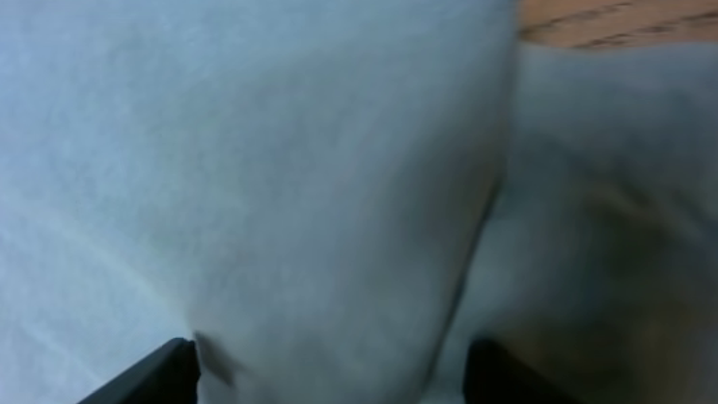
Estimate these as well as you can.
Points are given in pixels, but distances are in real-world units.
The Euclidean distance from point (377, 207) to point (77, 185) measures 3.2 inches.
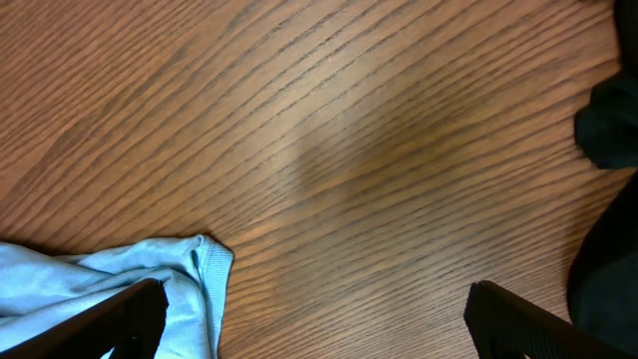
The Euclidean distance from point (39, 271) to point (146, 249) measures 3.0 inches.
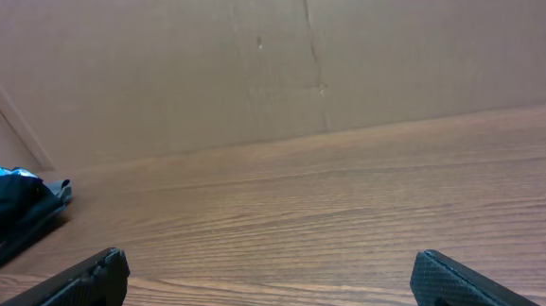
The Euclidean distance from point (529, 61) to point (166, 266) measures 25.2 inches.
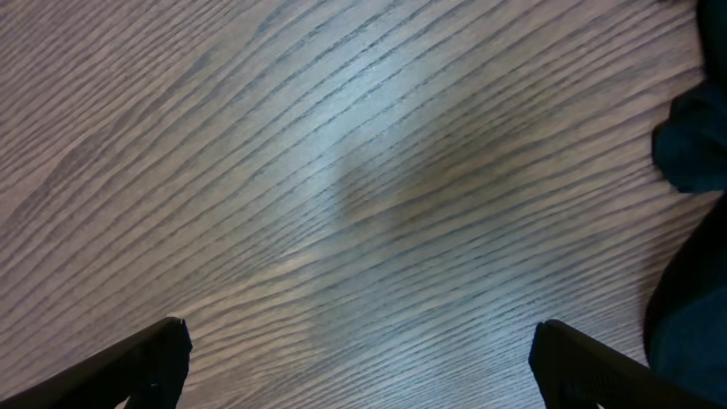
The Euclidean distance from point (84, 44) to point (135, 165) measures 2.8 inches.
